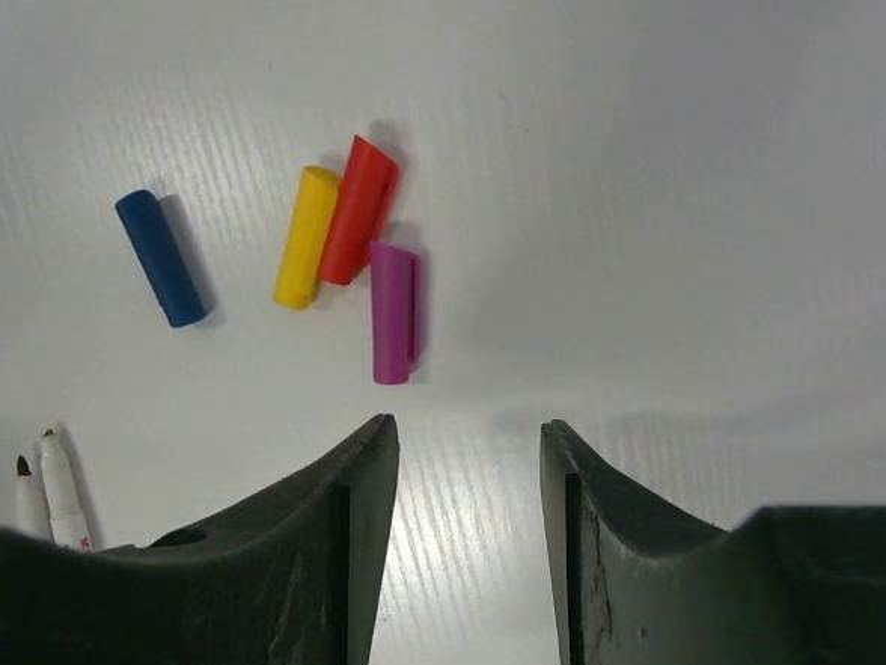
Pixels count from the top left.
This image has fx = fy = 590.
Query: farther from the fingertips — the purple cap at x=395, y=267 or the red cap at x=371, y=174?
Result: the red cap
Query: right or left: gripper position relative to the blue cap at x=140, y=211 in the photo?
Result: right
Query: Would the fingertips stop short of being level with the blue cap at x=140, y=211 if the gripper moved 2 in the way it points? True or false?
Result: true
